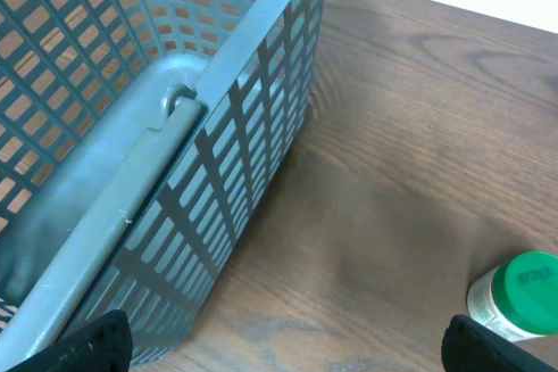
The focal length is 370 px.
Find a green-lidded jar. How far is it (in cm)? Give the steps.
Position in the image: (529, 297)
Edge pixels: (511, 261), (541, 336)
Size in pixels = √((541 − 511)² + (336 − 261)²) = 81 px
True size ≈ 6.2 cm
Distance from the camera = focal length × true size ÷ size in pixels = 370 × 6.2 ÷ 81 = 28.3 cm
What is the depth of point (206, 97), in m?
0.163
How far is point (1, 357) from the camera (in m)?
0.115
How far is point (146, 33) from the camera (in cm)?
45.8
